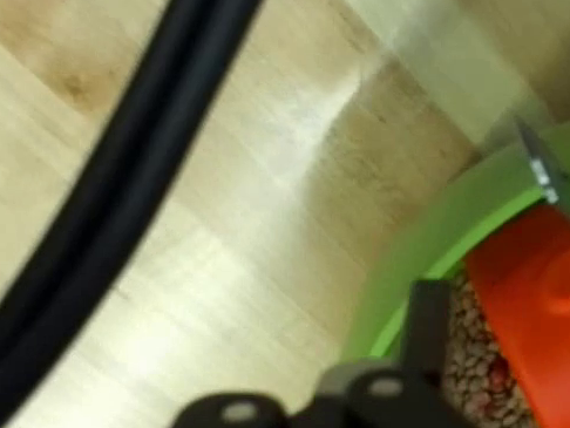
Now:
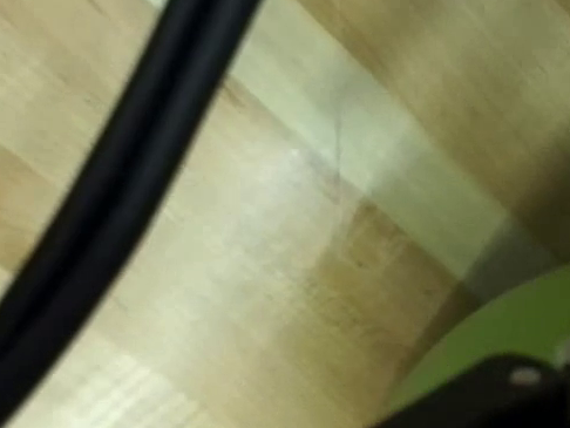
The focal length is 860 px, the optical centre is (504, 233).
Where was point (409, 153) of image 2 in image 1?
[435, 12]
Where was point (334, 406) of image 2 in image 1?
[350, 259]
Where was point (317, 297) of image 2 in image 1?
[338, 147]
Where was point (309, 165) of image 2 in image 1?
[338, 14]
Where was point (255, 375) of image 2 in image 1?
[274, 219]
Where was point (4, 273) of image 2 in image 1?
[47, 90]
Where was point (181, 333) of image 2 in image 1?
[207, 168]
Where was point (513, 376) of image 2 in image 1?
on the gripper
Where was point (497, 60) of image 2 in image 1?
out of view
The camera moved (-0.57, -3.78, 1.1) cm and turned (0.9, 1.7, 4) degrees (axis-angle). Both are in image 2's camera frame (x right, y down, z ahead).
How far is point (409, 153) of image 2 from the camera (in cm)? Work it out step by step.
In image 1: (435, 12)
Lens distortion: small
Corrected for the turn = (435, 12) rotated by (-0.9, -1.7, -4) degrees = (395, 32)
Shift in y = 32 - 153 = -121 px
Pixels from centre = 32 - 233 = -201 px
Depth = (focal length * move down - pixels from centre * move ahead) / shift = (860 * (-3.78) - (-201) * 1.1) / (-121) = (-3250.8 - (-221.1)) / (-121) = -3029.7 / (-121) = 25.0 cm
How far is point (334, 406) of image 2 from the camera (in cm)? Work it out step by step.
In image 1: (350, 259)
Lens distortion: small
Corrected for the turn = (350, 259) rotated by (-0.9, -1.7, -4) degrees = (326, 284)
Shift in y = 284 - 406 = -122 px
Pixels from centre = 284 - 233 = 51 px
Depth = (focal length * move down - pixels from centre * move ahead) / shift = (860 * (-3.78) - 51 * 1.1) / (-122) = (-3250.8 - 56.1) / (-122) = -3306.9 / (-122) = 27.1 cm
